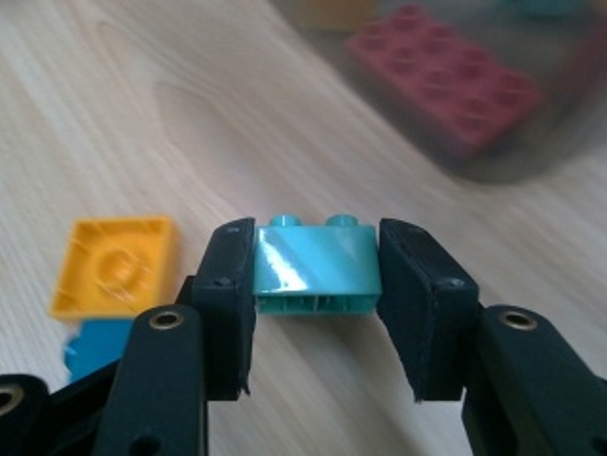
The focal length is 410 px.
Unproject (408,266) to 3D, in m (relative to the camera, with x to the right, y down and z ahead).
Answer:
(0.020, 0.007, 0.080)

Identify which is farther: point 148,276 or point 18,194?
point 18,194

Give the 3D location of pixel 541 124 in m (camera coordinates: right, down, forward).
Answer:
(0.083, -0.036, 0.148)

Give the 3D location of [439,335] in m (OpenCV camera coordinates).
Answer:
(0.023, 0.019, 0.072)

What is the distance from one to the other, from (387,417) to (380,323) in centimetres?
2.4

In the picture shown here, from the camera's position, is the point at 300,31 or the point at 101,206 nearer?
the point at 101,206

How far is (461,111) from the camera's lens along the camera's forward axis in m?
0.135

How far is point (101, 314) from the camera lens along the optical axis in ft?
0.364

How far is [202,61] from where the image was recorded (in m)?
0.177

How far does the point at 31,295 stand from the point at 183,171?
0.065 metres

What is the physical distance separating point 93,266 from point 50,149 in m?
0.069

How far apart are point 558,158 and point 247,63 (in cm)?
12.3

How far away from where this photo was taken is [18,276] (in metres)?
0.134

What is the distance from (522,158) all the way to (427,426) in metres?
0.092

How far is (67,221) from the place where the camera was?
0.469ft

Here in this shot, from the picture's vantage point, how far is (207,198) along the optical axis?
0.143 m

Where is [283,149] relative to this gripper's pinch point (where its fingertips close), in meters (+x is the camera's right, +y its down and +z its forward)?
(-0.011, -0.035, 0.039)

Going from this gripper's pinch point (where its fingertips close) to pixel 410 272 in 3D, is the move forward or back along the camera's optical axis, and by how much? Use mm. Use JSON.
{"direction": "back", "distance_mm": 34}

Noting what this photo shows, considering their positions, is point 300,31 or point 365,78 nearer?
point 365,78

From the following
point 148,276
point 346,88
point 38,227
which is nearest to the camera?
point 148,276

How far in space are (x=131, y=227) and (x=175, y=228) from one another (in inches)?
0.52

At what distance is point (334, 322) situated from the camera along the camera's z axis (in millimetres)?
120

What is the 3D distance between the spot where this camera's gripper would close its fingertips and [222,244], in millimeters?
34

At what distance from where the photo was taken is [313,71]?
169 mm

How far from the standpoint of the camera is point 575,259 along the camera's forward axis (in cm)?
12.5

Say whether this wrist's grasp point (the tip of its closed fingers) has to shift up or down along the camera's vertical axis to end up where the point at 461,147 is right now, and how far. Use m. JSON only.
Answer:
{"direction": "up", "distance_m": 0.033}

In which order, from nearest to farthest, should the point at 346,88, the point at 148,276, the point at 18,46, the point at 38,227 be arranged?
the point at 148,276 < the point at 38,227 < the point at 346,88 < the point at 18,46
